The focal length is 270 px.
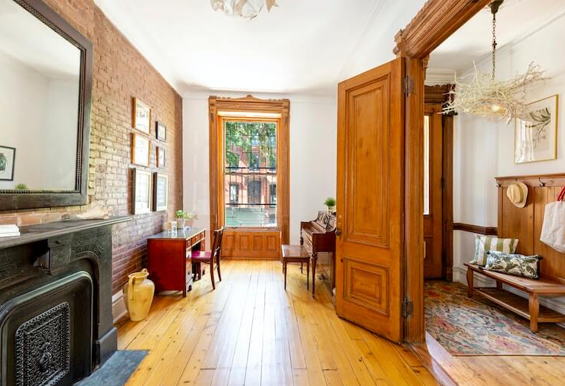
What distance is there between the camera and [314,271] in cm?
358

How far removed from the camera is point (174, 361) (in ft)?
7.38

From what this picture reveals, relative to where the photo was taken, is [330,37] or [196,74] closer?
[330,37]

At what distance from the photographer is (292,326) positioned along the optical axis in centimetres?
283

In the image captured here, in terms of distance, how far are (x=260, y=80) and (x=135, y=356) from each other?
439 centimetres

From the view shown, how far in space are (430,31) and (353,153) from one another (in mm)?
1213

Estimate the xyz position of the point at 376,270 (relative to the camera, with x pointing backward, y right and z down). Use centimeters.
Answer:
(-259, 92, 76)

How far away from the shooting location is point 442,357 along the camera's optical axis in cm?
219

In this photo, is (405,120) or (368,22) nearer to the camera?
(405,120)

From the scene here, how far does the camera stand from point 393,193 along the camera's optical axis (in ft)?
8.02

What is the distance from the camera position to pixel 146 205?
374 cm

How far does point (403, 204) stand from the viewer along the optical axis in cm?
242

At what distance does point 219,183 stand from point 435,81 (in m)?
4.35

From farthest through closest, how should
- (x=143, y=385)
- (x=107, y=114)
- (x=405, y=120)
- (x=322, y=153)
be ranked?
(x=322, y=153) → (x=107, y=114) → (x=405, y=120) → (x=143, y=385)

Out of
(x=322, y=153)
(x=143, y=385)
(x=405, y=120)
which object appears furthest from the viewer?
(x=322, y=153)

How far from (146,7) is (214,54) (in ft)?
3.65

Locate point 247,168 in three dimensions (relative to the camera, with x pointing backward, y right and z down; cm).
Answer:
(-574, -76, -53)

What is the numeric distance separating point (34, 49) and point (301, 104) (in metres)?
4.37

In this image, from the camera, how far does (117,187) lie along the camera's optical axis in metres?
3.04

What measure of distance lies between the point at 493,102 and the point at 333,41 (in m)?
2.07

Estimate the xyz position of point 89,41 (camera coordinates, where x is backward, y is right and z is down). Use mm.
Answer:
(-2399, -1734, -1365)

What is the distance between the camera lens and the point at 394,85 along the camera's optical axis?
2.43 meters
